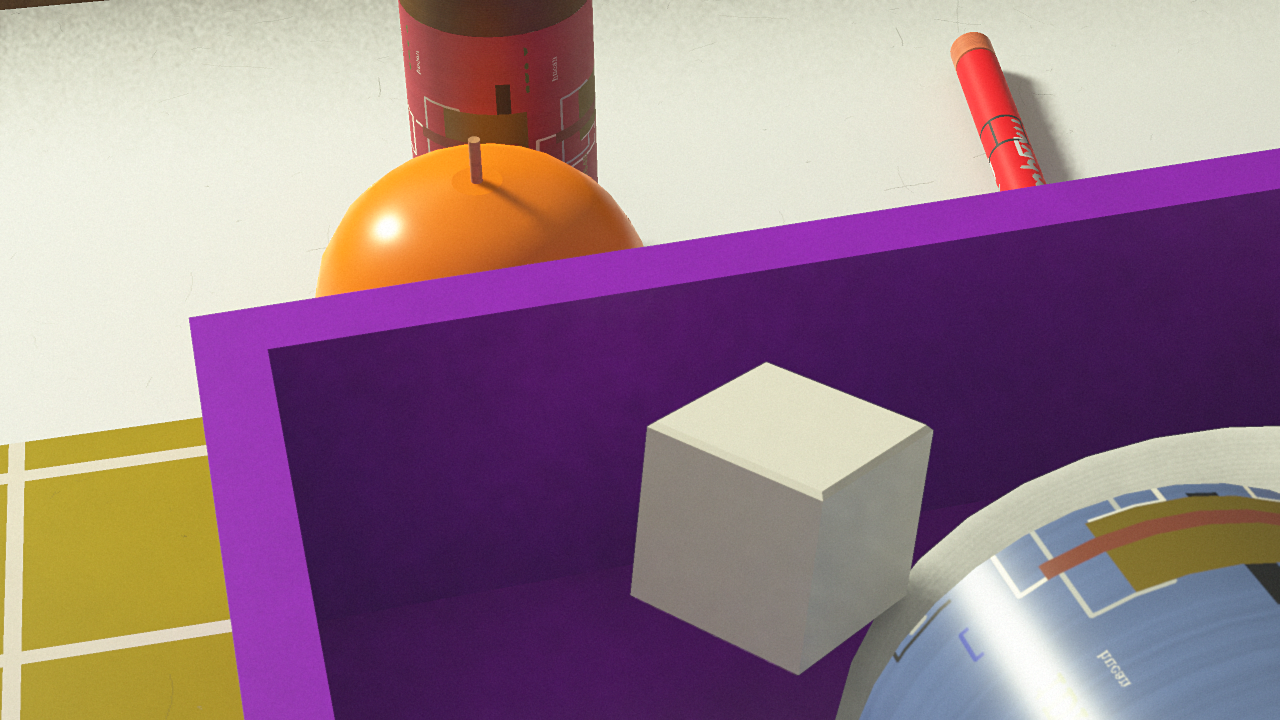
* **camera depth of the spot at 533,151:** 47.3 cm
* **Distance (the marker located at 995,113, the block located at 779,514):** 25.5 cm
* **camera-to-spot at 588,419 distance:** 43.1 cm
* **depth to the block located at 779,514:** 35.1 cm
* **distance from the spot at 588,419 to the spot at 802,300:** 4.8 cm
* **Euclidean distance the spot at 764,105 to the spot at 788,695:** 22.1 cm
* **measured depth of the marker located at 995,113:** 57.8 cm
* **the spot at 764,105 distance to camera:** 60.4 cm
